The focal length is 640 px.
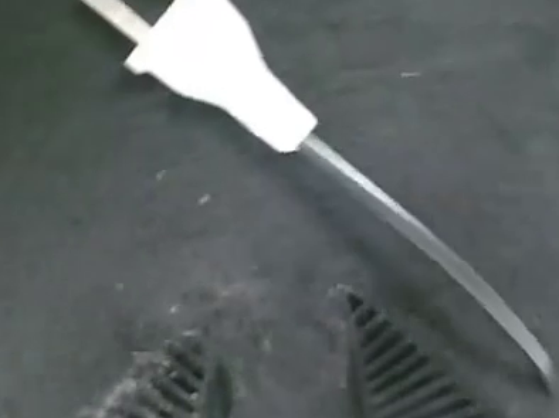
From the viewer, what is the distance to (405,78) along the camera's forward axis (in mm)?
158

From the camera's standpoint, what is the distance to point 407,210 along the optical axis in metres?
0.170

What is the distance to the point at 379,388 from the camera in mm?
103

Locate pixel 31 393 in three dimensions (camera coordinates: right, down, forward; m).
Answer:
(-0.063, 0.047, 0.168)

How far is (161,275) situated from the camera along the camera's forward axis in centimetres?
16.4

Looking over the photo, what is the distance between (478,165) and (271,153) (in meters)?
0.056

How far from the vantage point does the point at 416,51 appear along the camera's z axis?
15.7cm

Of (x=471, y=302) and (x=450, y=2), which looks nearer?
(x=450, y=2)

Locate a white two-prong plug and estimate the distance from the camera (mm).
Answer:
(212, 47), 148 mm

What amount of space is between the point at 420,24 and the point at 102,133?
79 mm

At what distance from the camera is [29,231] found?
0.507 feet

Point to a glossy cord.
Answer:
(432, 254)

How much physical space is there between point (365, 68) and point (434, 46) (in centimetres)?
1.8

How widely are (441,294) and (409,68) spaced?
6.4 centimetres

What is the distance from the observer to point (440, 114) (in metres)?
0.163

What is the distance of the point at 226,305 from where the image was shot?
0.170 metres

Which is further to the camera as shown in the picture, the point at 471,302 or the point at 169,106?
the point at 471,302

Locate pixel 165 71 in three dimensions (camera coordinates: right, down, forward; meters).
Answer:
(-0.026, -0.031, 0.148)
